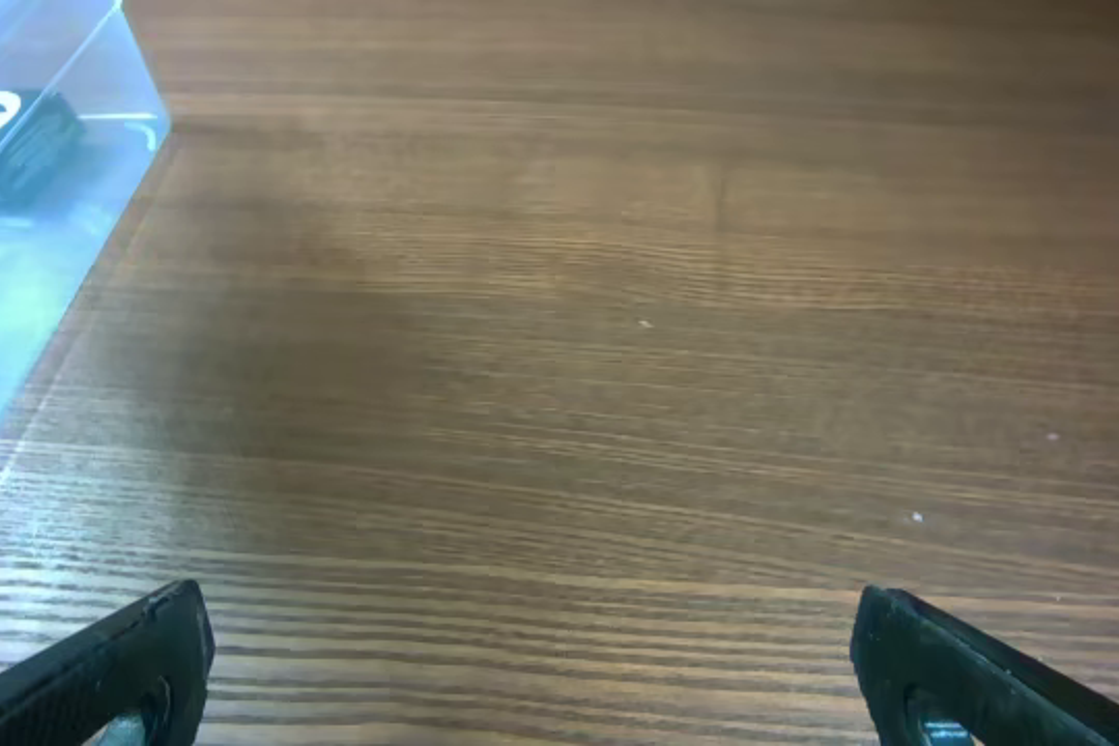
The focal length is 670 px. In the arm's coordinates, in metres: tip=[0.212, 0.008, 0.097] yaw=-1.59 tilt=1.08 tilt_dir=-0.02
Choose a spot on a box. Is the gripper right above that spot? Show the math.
Box: pixel (27, 106)
Where the gripper would land: (545, 744)
Gap right in the image ≈ -0.199 m
Gap up in the image ≈ 0.200 m
Image right, in the arm's axes = (cos(yaw), sin(yaw)) = (cos(-1.59), sin(-1.59)) = (-0.019, -1.000)
Image up, in the arm's axes = (-sin(yaw), cos(yaw)) = (1.000, -0.019)
Move = gap right × image right + gap up × image up = -0.199 × (-0.019, -1.000) + 0.200 × (1.000, -0.019) = (0.204, 0.195) m
New position = tip + move = (0.212, 0.008) + (0.204, 0.195) = (0.416, 0.203) m
Distance to move = √(0.204² + 0.195²) = 0.282 m
Lined up (within 0.02 m)? 0.282 ≥ 0.02, so no
